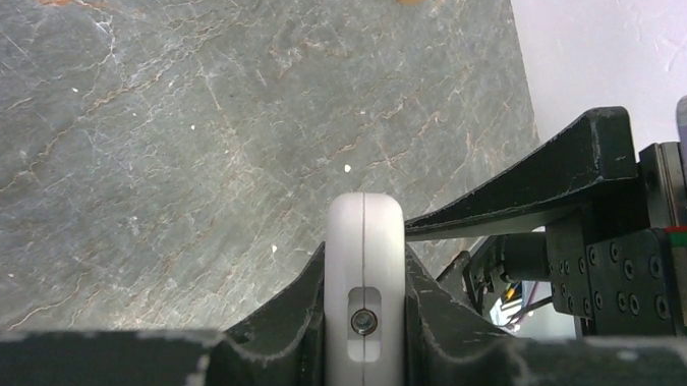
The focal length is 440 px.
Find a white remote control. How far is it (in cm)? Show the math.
Location: (365, 255)
Edges: (325, 315), (403, 315)
Span in the image = 403 − 325 = 78 px
Physical span ≈ 1.5 cm
Distance = focal length × physical span / span in the image = 440 × 1.5 / 78 = 8.5 cm
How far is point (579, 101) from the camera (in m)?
0.73
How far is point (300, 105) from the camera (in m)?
0.33
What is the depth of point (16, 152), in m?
0.20
